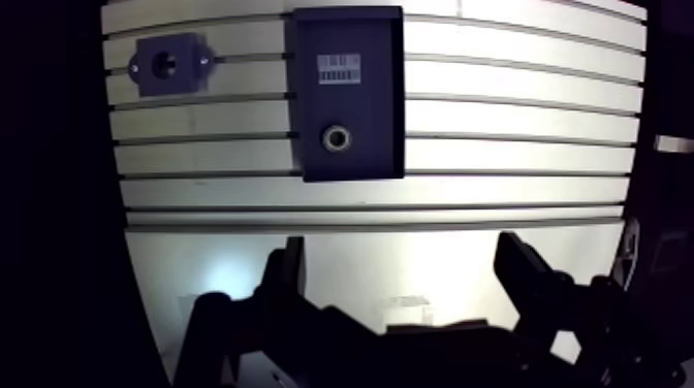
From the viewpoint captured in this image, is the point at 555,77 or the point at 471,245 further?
the point at 471,245

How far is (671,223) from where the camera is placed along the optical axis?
5.188 ft

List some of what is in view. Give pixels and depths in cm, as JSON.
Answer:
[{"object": "housing", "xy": [180, 77], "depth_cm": 44.1}, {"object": "bearing", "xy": [337, 137], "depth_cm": 48.8}, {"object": "white barcode label", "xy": [340, 68], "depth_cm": 45.9}, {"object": "dark blue rectangular tray", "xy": [361, 115], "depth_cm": 48.0}]

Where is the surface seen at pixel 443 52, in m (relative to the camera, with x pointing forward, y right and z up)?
(0.457, 0.139, 0.182)

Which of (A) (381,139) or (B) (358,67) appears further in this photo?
(A) (381,139)

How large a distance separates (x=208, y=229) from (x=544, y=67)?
520 millimetres

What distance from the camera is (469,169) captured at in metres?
0.515

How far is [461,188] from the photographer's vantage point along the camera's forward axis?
1.714 feet

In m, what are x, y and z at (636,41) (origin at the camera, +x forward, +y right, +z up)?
(0.438, 0.466, 0.239)

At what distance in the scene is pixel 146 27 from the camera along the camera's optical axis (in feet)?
1.451

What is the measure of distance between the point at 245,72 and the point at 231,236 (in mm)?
220

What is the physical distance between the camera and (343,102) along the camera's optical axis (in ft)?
1.556

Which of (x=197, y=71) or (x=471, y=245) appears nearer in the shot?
(x=197, y=71)

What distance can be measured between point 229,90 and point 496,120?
0.348 m

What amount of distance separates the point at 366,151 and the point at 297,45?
0.511 ft

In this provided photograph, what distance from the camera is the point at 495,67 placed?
1.520 ft

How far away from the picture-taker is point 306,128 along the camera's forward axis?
0.484 m

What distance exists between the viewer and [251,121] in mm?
488
